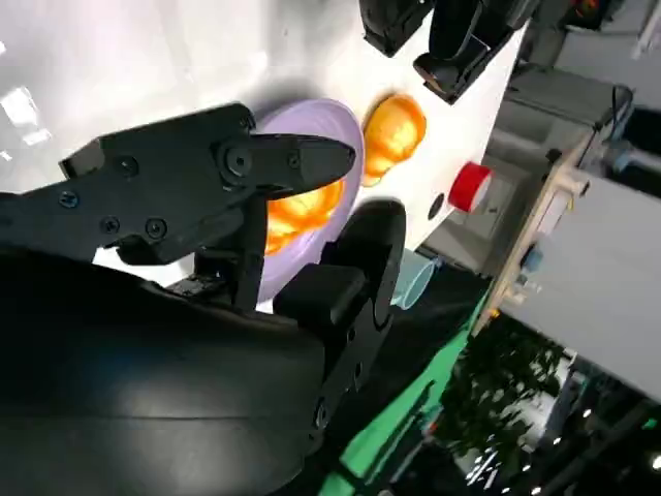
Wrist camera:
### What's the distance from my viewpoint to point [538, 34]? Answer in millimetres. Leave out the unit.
2194

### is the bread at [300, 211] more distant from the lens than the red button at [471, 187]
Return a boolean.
False

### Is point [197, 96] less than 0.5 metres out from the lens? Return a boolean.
True

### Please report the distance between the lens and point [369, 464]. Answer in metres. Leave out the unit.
0.990

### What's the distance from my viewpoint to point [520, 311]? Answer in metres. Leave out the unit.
2.507

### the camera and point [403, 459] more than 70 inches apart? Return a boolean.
False

